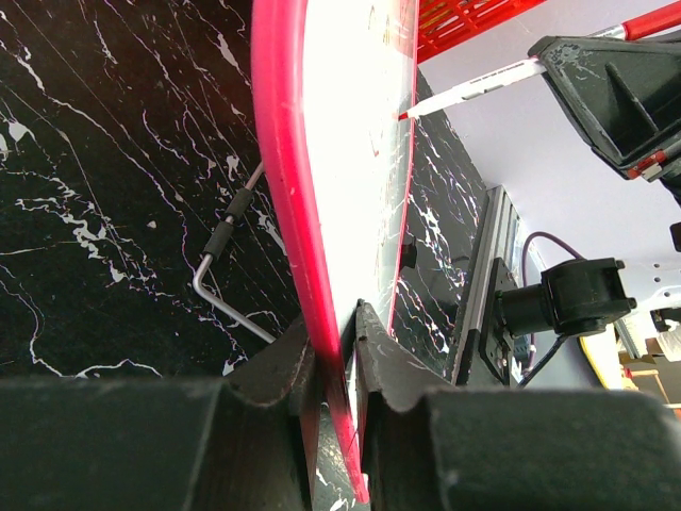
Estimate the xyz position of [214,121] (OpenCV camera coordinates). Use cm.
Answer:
(-9.1, -9.8, 29.3)

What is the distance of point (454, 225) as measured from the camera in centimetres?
56.7

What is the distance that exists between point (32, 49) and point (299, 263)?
0.232m

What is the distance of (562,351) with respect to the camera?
29.95 inches

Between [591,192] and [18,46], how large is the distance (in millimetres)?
793

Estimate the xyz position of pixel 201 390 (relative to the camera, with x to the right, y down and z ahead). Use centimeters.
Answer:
(-1.3, 1.2, 3.8)

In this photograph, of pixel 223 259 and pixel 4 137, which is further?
pixel 223 259

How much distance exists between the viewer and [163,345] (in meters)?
0.221

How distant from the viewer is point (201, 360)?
23.4cm

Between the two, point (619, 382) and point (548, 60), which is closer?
point (548, 60)

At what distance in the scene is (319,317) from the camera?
0.298 ft

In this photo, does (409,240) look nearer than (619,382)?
Yes

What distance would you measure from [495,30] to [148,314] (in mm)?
647

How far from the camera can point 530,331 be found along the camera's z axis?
54.2 cm

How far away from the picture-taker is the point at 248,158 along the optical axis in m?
0.309

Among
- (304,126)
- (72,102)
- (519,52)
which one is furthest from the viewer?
(519,52)

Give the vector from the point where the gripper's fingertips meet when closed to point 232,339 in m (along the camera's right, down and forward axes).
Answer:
(-0.065, 0.030, 0.105)

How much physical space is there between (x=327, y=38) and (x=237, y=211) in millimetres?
211

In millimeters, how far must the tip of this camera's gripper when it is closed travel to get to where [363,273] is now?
18

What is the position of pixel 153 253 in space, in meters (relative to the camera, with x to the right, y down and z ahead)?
(-0.106, -0.003, 0.231)

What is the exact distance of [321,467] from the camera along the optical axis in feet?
0.903

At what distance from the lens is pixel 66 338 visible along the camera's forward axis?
0.188 metres

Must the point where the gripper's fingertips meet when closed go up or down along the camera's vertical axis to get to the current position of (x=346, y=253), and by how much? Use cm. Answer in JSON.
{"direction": "up", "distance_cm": 2.1}

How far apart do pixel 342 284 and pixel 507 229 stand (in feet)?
2.180

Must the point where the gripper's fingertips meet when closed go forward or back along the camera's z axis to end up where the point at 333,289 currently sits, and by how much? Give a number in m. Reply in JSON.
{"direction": "back", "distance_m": 0.049}

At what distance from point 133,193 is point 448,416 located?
0.239 m

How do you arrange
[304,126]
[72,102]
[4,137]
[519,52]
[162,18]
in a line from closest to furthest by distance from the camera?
1. [304,126]
2. [4,137]
3. [72,102]
4. [162,18]
5. [519,52]
